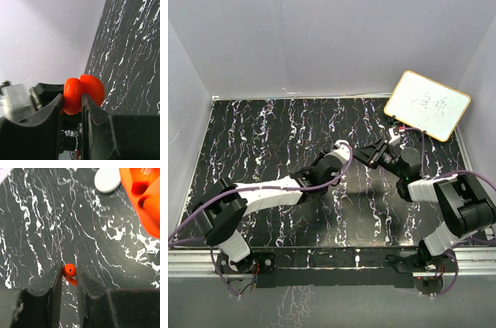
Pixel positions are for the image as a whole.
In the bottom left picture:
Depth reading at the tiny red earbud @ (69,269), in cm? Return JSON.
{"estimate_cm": 13.9}
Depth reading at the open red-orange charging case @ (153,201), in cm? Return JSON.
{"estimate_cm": 5.8}
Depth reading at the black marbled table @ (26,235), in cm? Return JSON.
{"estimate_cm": 34.1}
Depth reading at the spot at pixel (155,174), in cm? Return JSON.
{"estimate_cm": 6.1}
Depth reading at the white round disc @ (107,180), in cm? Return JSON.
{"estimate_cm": 23.7}
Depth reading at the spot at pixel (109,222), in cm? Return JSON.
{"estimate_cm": 24.2}
